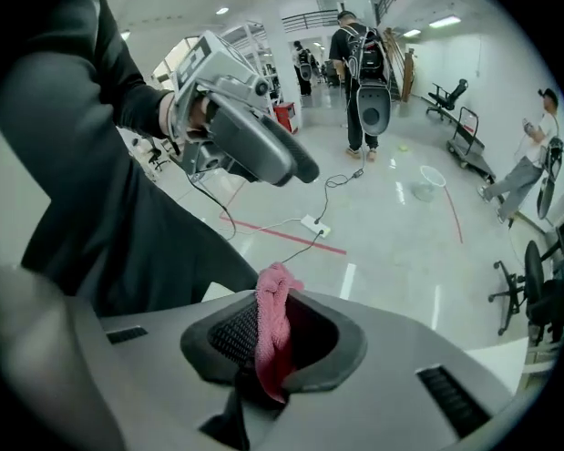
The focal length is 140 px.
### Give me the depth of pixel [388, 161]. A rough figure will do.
1.4 meters

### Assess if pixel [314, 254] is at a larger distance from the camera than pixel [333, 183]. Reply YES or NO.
NO

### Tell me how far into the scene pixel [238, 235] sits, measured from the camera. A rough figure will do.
1.2 meters

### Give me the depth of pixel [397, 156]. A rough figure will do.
1.4 meters

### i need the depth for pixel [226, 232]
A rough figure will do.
1.3 meters

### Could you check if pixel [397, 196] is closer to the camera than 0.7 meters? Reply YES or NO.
NO

